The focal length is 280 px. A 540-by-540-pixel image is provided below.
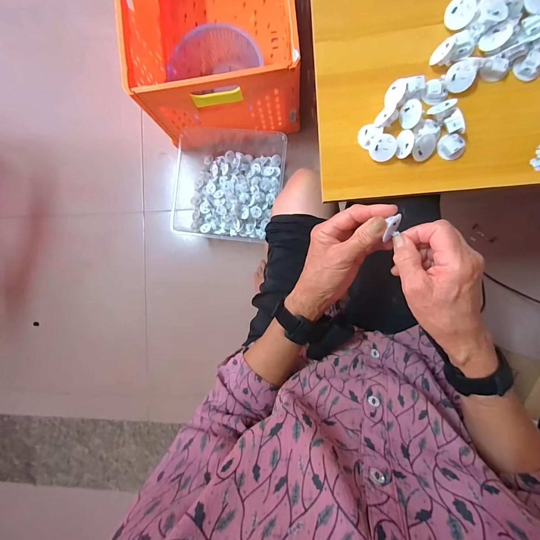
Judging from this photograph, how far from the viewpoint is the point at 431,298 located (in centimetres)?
26.6

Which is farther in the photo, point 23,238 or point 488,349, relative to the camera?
point 23,238

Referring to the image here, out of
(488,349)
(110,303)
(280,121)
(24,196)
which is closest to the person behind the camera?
(488,349)

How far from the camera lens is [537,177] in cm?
36.4

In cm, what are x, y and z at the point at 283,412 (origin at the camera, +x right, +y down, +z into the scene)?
(1.3, 14.0, 27.8)

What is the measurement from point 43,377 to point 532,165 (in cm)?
164.2

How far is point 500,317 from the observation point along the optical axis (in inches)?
34.23

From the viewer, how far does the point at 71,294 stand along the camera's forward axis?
1236mm

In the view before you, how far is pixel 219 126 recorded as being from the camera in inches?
32.06

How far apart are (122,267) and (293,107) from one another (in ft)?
3.42

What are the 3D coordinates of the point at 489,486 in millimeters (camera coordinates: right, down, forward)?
(178, 176, 231)

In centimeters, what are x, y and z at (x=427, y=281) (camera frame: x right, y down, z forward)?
(15.1, 1.1, 27.2)

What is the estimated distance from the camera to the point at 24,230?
1.06 metres

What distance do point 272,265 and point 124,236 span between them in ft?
3.46

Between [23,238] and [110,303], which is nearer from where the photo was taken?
[23,238]

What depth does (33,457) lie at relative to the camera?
1.08m

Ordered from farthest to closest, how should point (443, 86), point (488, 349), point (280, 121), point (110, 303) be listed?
1. point (110, 303)
2. point (280, 121)
3. point (443, 86)
4. point (488, 349)

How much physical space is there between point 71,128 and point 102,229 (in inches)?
15.55

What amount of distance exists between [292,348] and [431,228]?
0.686 ft

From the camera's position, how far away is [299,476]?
0.23m

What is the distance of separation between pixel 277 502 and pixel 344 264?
21.9 cm

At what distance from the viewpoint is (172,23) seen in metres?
0.90

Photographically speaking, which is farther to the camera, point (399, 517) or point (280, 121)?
point (280, 121)
